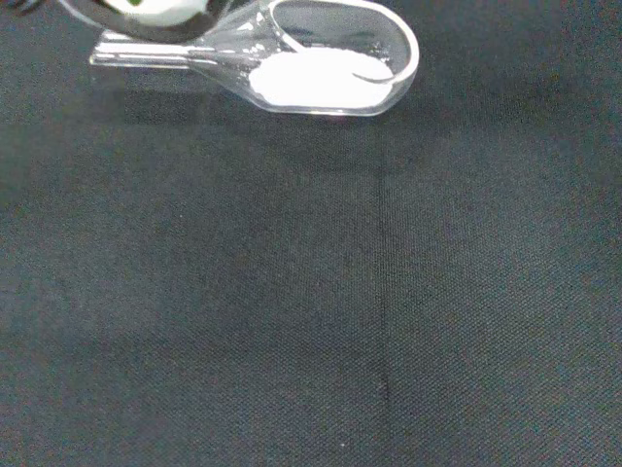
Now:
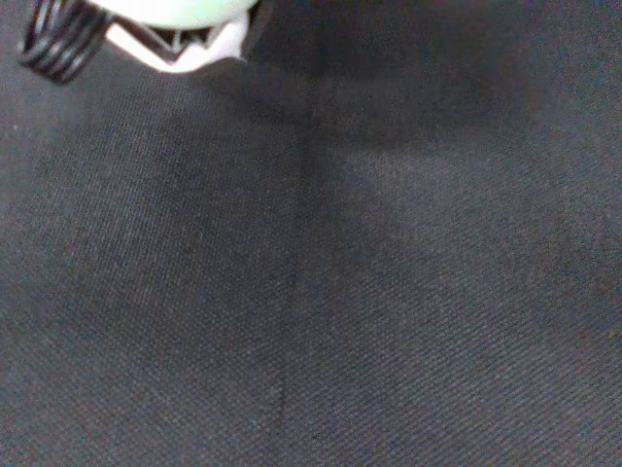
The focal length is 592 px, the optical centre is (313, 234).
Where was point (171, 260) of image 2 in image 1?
[300, 299]
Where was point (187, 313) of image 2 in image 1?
[316, 335]
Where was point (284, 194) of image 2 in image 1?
[369, 245]
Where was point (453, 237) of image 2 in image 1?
[492, 267]
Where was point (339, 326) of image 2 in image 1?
[419, 337]
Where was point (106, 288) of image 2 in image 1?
[261, 322]
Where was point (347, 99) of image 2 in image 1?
[406, 167]
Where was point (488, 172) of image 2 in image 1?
[514, 215]
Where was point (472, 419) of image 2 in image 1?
[514, 393]
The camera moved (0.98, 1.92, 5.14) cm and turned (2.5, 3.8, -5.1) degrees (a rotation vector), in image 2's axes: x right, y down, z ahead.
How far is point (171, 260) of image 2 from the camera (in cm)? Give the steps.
Match in image 1: (300, 299)
Lens distortion: small
Corrected for the turn = (300, 299) rotated by (-2.5, -3.8, 5.1) degrees = (254, 322)
Disparity in x = 254 - 171 = 83 px
Pixels from centre = 254 - 313 = -59 px
Depth = (focal length × move right - pixels from centre × move ahead) / disparity = (592 × 0.98 - (-59) × 5.14) / 83 = (580.16 - (-303.26)) / 83 = 883.42 / 83 = 10.6 cm
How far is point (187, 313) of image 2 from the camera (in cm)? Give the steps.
Match in image 1: (316, 335)
Lens distortion: small
Corrected for the turn = (316, 335) rotated by (-2.5, -3.8, 5.1) degrees = (266, 360)
Disparity in x = 266 - 187 = 79 px
Pixels from centre = 266 - 313 = -47 px
Depth = (focal length × move right - pixels from centre × move ahead) / disparity = (592 × 0.98 - (-47) × 5.14) / 79 = (580.16 - (-241.58)) / 79 = 821.74 / 79 = 10.4 cm
